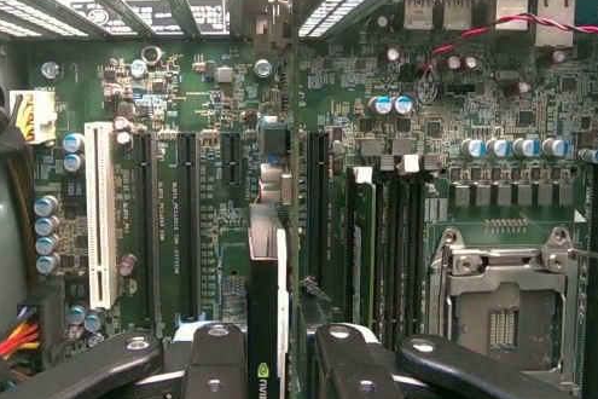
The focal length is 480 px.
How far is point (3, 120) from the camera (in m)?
0.188
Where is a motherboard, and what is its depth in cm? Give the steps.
Location: (419, 175)
Endpoints: (37, 241), (591, 187)
Size in the image = √((591 - 37)² + (241 - 187)²) = 557 px
Physical size ≈ 27.2 cm
Distance from the camera = focal length · physical size / size in the image = 480 · 27.2 / 557 = 23.4 cm
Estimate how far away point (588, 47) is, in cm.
23.0
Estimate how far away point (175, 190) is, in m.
0.229
